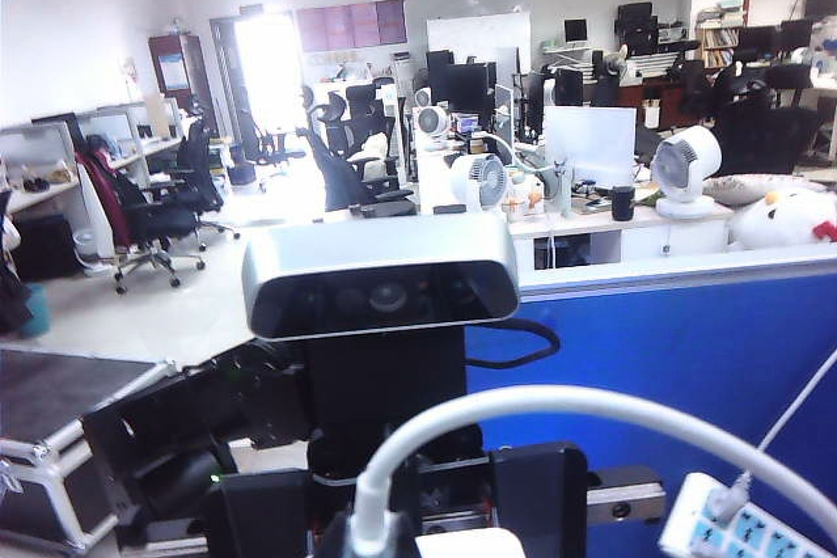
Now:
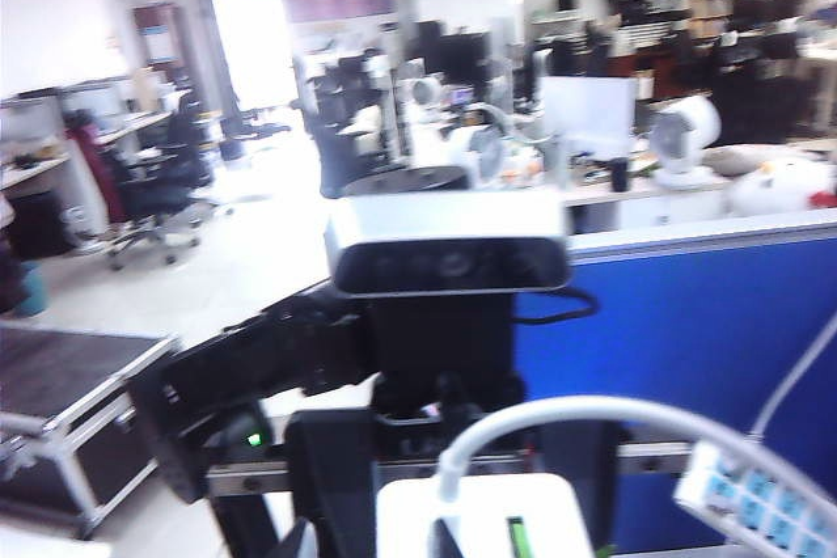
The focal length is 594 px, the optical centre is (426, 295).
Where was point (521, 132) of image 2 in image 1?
[524, 161]
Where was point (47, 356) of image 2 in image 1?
[44, 380]
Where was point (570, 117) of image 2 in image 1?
[573, 146]
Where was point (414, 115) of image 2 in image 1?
[421, 143]
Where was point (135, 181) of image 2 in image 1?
[143, 205]
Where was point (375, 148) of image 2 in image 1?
[382, 175]
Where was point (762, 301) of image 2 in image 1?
[750, 339]
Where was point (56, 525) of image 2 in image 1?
[42, 553]
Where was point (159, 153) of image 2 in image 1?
[168, 178]
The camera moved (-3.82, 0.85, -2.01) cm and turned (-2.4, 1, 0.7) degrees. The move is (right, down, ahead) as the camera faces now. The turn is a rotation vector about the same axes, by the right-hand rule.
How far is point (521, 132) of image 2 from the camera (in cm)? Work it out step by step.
Same point in image 1: (524, 161)
Lens distortion: small
Without the rotation = (524, 161) rotated by (2.4, -1, -0.7) degrees = (513, 134)
Parallax in x = 513 - 521 = -8 px, too small to triangulate
Estimated depth ≈ 256.6 cm
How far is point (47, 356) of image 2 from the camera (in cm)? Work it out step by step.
Same point in image 1: (44, 380)
Lens distortion: small
Without the rotation = (44, 380) rotated by (2.4, -1, -0.7) degrees = (32, 360)
Parallax in x = 32 - 47 = -15 px
Pixels from centre = 32 - 426 = -394 px
Depth = (focal length × move right - pixels from centre × move ahead) / parallax = (594 × (-3.82) - (-394) × (-2.01)) / (-15) = (-2269.08 - 791.94) / (-15) = -3061.02 / (-15) = 204.1 cm
